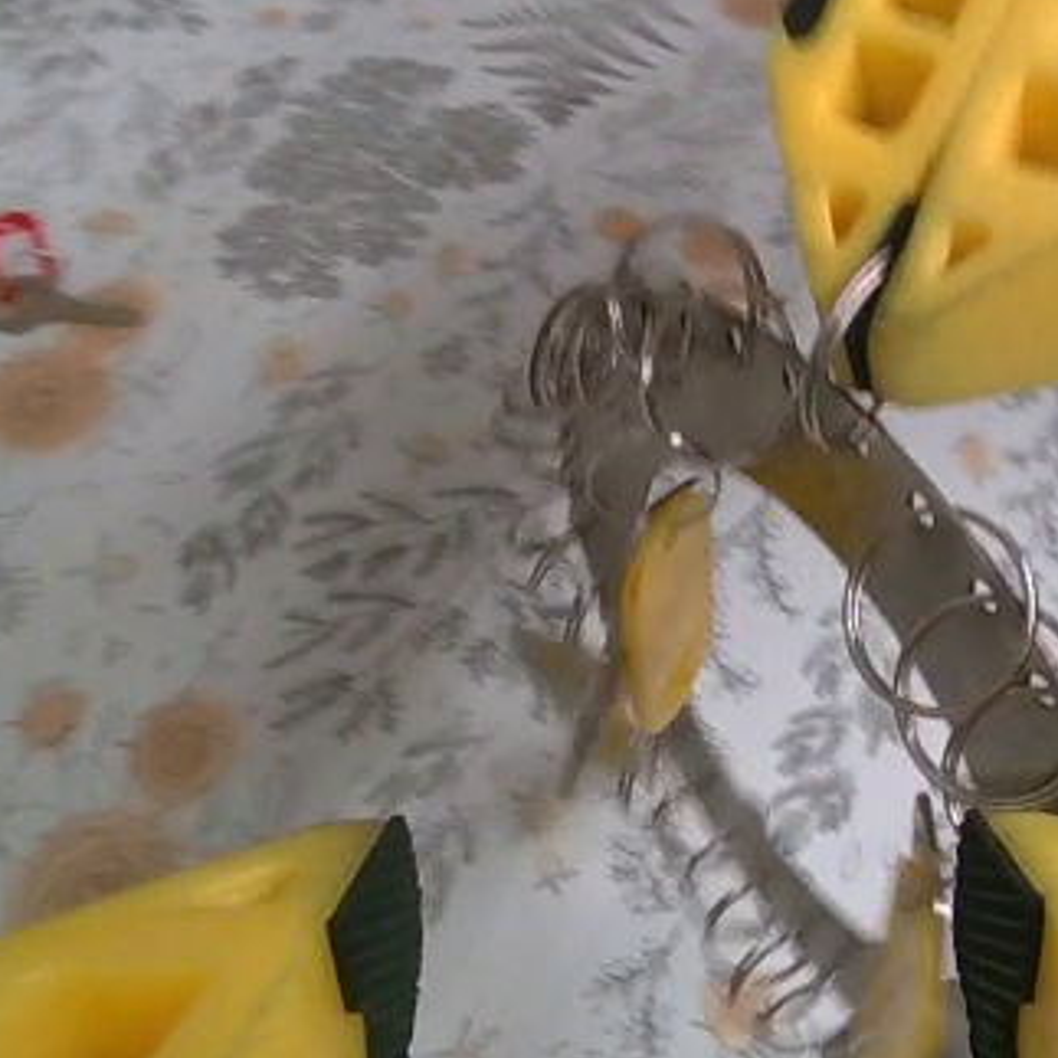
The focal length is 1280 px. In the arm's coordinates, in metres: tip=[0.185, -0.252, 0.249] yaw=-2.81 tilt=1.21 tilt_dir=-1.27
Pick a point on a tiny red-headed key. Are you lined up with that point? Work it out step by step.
Tiny red-headed key: at (11, 253)
Going straight down, the gripper lands: below the picture
Offset right in the picture ≈ -0.227 m
Offset up in the picture ≈ 0.320 m
Picture right, in the arm's axes = (cos(yaw), sin(yaw)) = (cos(-2.81), sin(-2.81)) = (-0.946, -0.326)
Picture up, in the arm's axes = (-sin(yaw), cos(yaw)) = (0.326, -0.946)
Move = offset right × picture right + offset up × picture up = -0.227 × (-0.946, -0.326) + 0.320 × (0.326, -0.946) = (0.319, -0.229) m
Goal = tip + move = (0.185, -0.252) + (0.319, -0.229) = (0.504, -0.481) m
Length of the move = √(0.319² + (-0.229)²) = 0.393 m
Lined up (within 0.02 m)? 0.393 ≥ 0.02, so no
